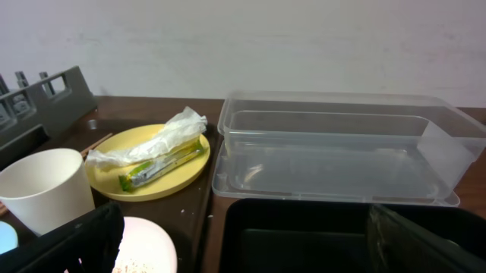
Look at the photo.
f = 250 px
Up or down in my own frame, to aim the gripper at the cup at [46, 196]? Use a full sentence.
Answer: In the gripper's own frame, pointing straight at the cup at [46, 196] requires the gripper to move down.
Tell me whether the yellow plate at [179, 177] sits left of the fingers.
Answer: yes
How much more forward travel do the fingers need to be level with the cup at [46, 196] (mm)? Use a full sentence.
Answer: Measured along the approach axis, the fingertips are short of the cup at [46, 196] by 108 millimetres.
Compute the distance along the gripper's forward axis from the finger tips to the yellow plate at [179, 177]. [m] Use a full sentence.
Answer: The axial distance from the jaws to the yellow plate at [179, 177] is 0.229 metres.
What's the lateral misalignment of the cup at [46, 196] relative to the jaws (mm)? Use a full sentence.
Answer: Measured sideways from the fingers, the position of the cup at [46, 196] is 180 millimetres left.
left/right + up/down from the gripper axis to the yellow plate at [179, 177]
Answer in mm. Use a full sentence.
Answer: The in-plane displacement from the gripper axis to the yellow plate at [179, 177] amounts to 91 millimetres left and 134 millimetres down.
